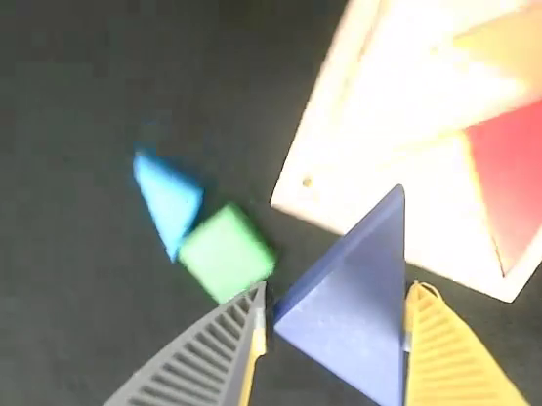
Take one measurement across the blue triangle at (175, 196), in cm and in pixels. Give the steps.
True size ≈ 2.6 cm
Edge pixels: (149, 208), (199, 187)
Size in the image = sqrt((199 - 149)^2 + (208 - 187)^2) = 54 px
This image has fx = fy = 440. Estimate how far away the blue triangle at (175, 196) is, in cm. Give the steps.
Distance from the camera = focal length * true size / size in the image = 440 * 2.6 / 54 = 21.2 cm
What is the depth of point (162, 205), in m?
0.205
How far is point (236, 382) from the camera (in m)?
0.092
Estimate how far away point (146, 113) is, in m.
0.198
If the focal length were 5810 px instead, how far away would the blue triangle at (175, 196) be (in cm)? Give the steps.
Distance from the camera = focal length * true size / size in the image = 5810 * 2.6 / 54 = 279.7 cm
